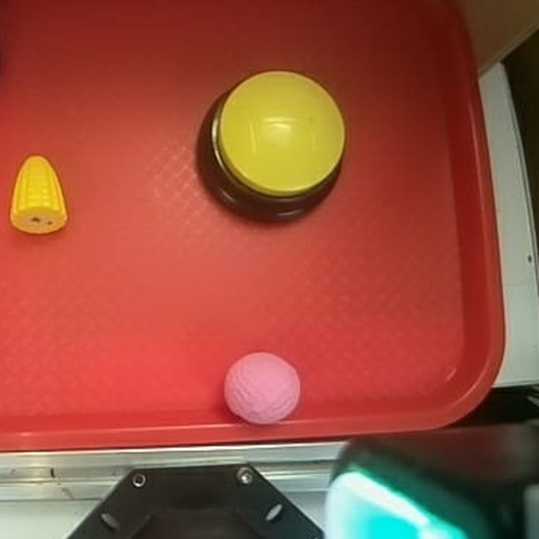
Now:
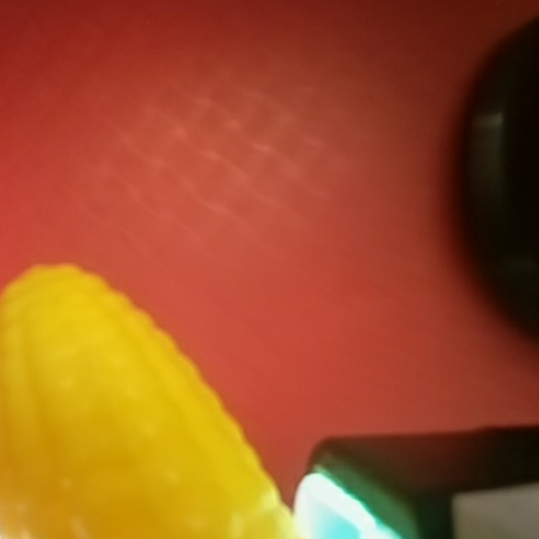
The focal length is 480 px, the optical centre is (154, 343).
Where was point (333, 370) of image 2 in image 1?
[156, 219]
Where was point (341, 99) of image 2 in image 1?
[171, 123]
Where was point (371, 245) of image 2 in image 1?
[176, 175]
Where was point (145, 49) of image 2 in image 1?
[104, 99]
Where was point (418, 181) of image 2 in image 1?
[198, 155]
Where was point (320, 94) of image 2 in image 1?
[163, 121]
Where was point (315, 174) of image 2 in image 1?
[157, 148]
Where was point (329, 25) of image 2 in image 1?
[171, 98]
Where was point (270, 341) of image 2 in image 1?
[133, 204]
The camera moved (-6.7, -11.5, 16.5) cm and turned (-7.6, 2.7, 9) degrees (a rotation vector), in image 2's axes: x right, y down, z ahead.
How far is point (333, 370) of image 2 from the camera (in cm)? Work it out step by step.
In image 1: (156, 219)
Lens distortion: small
Without the rotation = (156, 219) rotated by (7.6, -2.7, -9) degrees = (108, 151)
Shift in x = 108 - 333 = -225 px
Pixels from centre = 108 - 154 = -46 px
Depth = (focal length × move right - pixels from centre × move ahead) / shift = (480 × (-6.7) - (-46) × 16.5) / (-225) = (-3216 - (-759)) / (-225) = -2457 / (-225) = 10.9 cm
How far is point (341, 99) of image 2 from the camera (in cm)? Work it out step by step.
In image 1: (171, 123)
Lens distortion: too large to triangulate
Estimated depth ≈ 10.1 cm
